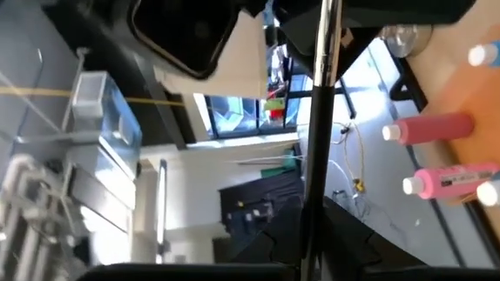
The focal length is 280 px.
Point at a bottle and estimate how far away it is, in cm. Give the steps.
Pixel: (455, 181)
Opposite edges: (450, 167), (453, 196)
Span in pixels = √((453 - 450)² + (196 - 167)²) = 29 px
Physical span ≈ 4.9 cm
Distance = focal length · physical span / span in pixels = 280 · 4.9 / 29 = 47.3 cm
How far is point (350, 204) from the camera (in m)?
3.423
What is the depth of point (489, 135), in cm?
48.6
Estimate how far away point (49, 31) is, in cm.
294.6
